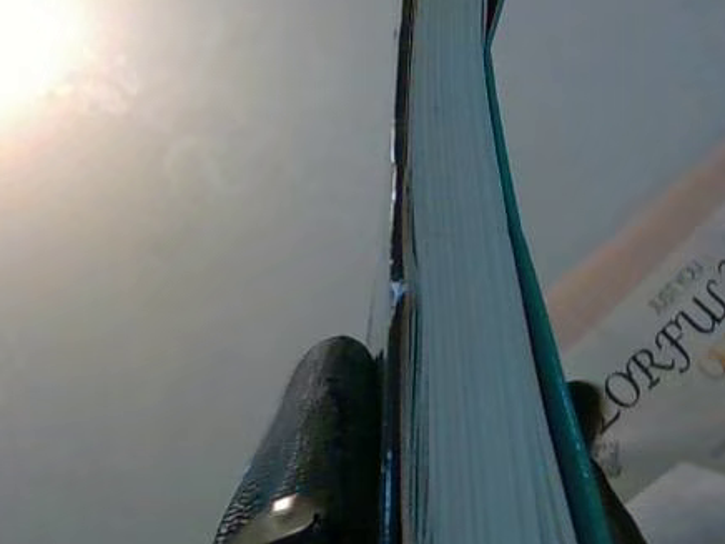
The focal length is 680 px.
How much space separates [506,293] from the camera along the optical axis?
0.232ft

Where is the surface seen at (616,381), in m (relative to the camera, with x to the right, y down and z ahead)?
(0.388, 0.169, 1.032)

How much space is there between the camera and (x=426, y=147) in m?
0.081

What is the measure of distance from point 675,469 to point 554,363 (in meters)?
1.014

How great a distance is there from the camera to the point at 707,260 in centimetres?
109.1

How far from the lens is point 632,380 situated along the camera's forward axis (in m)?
1.027

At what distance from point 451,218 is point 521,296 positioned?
0.012m

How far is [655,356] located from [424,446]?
1.077 meters

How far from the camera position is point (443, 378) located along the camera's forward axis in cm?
6.4

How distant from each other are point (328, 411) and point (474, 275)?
0.021m

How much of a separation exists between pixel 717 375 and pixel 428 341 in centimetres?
107.4

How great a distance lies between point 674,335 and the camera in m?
1.045

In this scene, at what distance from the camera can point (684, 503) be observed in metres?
0.819

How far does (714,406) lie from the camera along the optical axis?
977 mm

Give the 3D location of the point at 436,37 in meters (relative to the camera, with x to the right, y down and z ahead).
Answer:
(0.010, -0.032, 0.093)

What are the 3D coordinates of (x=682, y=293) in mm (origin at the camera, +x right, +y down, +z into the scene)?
(507, 35, 1075)

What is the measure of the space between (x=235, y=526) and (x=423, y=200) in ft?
0.132

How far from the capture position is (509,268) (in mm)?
73
